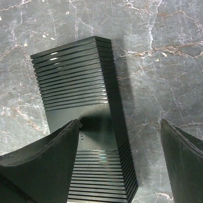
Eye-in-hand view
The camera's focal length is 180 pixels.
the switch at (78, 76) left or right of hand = Left.
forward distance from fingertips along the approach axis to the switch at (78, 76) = 2.7 centimetres.
